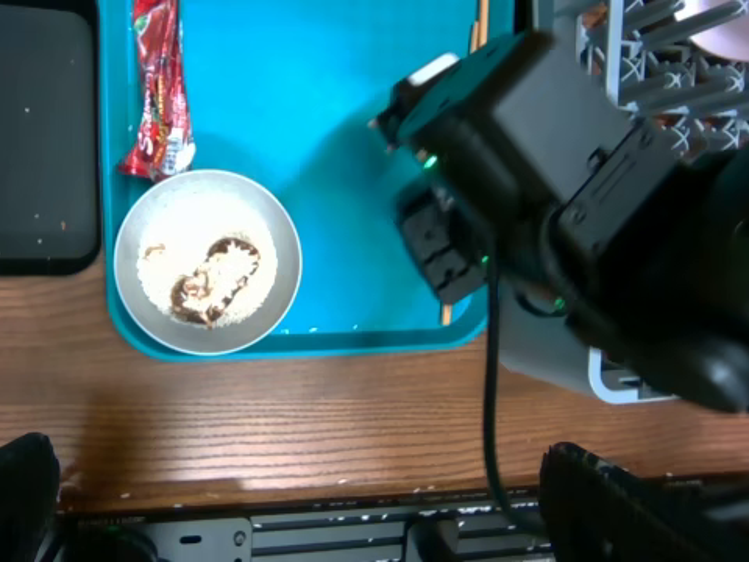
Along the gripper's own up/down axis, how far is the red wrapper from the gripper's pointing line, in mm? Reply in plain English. For the arm to point straight at the red wrapper, its up/down shift in the gripper's own frame is 5 millimetres up.
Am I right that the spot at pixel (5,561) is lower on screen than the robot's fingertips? Yes.
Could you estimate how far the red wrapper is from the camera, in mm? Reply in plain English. The red wrapper lies at roughly 318 millimetres from the camera.
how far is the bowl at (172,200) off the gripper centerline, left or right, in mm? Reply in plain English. Lining my fingers up with the bowl at (172,200) takes a sideways move of 86 millimetres left.
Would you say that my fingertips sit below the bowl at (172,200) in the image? Yes.
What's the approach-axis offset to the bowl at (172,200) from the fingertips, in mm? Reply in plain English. The along-axis distance from the fingertips to the bowl at (172,200) works out to 260 millimetres.
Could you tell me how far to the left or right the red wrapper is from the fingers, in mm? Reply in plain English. To be in line with the red wrapper, the fingertips should slide 87 millimetres left.
